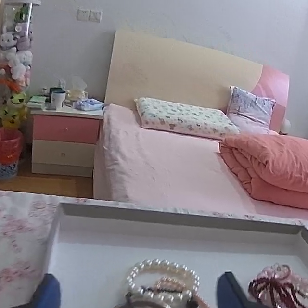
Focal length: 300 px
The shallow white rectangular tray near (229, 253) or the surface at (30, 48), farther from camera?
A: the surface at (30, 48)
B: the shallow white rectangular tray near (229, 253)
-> A
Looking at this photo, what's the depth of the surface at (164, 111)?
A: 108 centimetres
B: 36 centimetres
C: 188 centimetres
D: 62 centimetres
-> C
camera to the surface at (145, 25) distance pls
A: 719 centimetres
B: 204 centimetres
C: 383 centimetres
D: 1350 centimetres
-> B
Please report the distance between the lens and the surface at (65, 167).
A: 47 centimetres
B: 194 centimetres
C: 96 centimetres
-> B
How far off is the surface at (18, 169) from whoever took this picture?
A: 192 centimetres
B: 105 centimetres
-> A
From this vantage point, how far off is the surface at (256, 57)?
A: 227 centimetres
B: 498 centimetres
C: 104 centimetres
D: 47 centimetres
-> A
